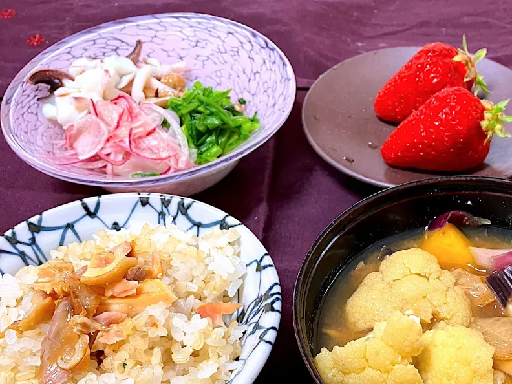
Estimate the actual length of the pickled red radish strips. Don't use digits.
six centimetres
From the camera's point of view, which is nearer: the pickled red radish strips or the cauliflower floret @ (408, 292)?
the cauliflower floret
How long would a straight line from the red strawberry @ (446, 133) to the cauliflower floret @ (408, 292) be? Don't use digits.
ten centimetres
